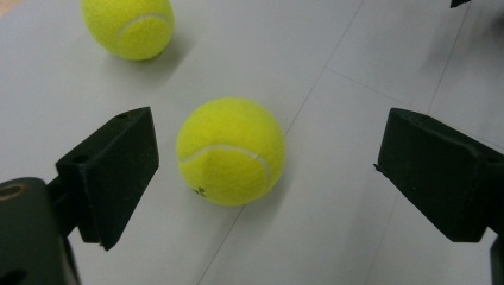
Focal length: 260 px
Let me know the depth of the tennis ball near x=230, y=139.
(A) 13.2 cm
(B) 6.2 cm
(A)
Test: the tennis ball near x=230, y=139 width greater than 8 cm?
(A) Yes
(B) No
(B)
